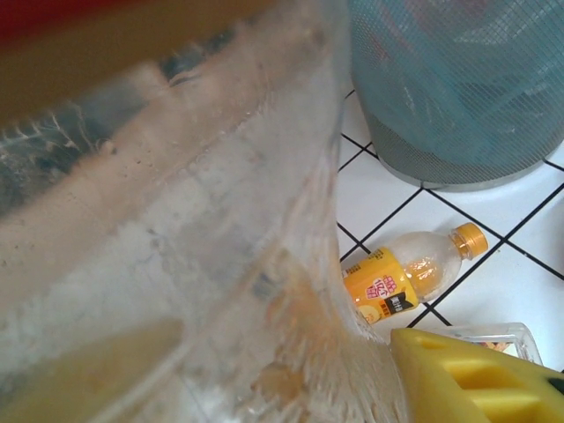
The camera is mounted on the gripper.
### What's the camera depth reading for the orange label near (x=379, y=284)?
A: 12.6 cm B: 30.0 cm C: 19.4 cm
B

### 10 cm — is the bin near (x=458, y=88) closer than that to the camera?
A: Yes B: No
B

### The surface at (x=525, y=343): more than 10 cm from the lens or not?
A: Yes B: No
A

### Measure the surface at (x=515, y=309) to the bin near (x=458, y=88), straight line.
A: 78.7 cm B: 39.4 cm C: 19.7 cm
C

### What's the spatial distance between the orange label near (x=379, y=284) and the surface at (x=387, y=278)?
0.8 cm

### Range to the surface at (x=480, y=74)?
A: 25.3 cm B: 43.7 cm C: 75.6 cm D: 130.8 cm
A

